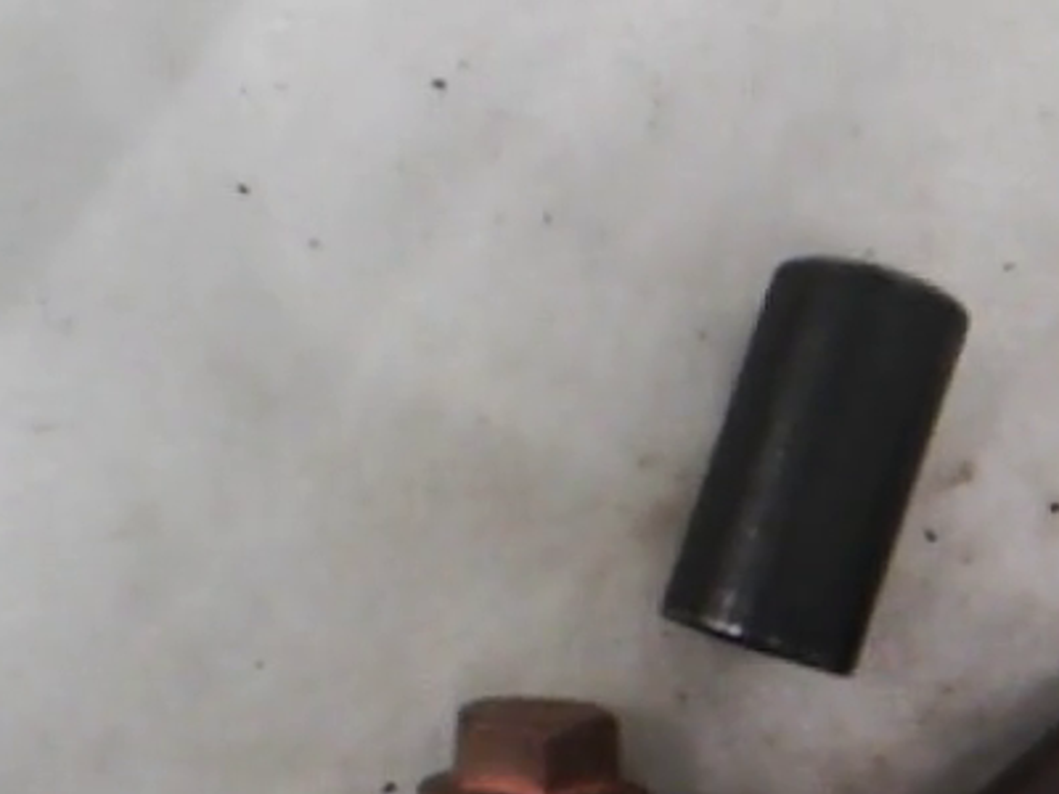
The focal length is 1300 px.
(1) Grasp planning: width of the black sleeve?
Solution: 0.7in.
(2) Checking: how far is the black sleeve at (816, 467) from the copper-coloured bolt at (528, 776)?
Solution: 1.6in.
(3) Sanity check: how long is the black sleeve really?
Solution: 1.5in.
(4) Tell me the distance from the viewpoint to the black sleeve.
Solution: 4.9in.
